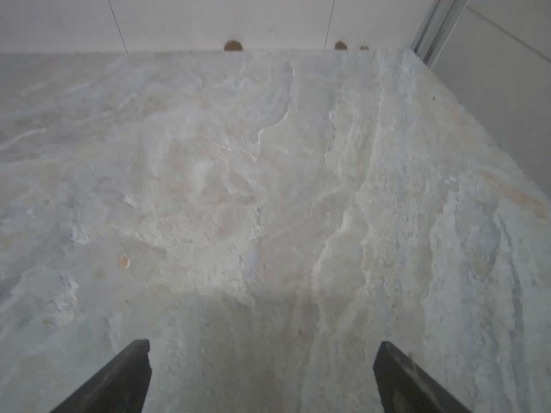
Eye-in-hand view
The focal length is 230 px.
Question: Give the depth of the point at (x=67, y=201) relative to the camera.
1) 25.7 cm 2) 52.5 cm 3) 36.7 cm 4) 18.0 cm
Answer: 4) 18.0 cm

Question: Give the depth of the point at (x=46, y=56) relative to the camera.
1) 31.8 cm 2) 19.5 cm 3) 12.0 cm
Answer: 1) 31.8 cm

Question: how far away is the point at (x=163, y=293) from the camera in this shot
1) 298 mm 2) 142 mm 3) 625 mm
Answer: 2) 142 mm

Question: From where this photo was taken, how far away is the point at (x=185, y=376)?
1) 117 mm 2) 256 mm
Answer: 1) 117 mm

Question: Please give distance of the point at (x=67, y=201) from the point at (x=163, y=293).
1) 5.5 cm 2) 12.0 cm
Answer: 2) 12.0 cm

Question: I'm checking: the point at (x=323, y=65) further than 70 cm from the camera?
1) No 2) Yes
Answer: 1) No

